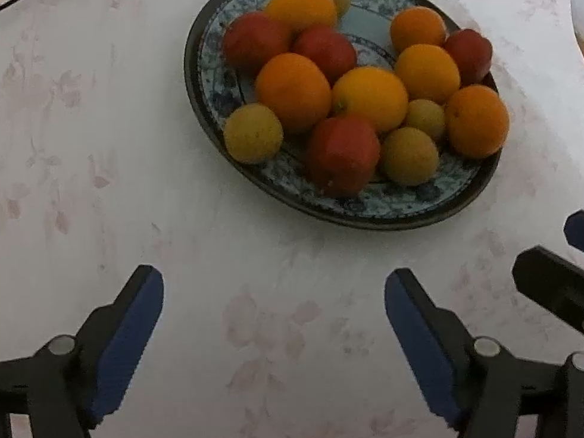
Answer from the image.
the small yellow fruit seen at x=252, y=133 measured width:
2 centimetres.
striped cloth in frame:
No.
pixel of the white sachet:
White sachet not visible.
